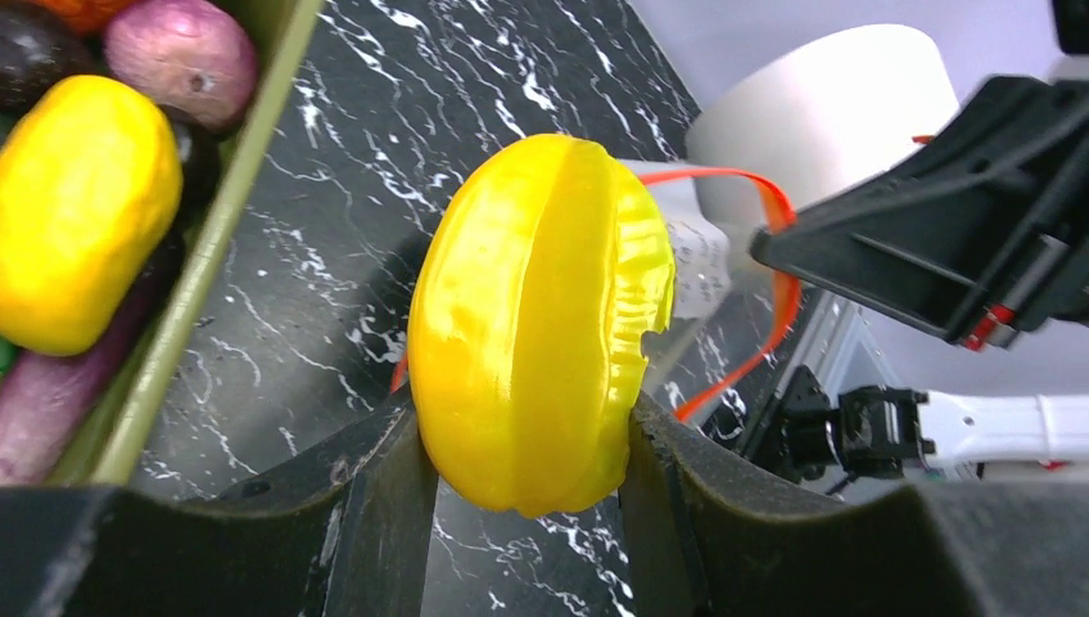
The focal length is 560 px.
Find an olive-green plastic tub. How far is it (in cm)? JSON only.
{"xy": [100, 468], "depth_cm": 16.7}
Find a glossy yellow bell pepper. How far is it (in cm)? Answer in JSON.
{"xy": [542, 295], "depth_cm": 11.2}
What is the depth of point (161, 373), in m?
0.182
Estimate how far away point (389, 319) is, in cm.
41.0
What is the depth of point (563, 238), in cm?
11.6
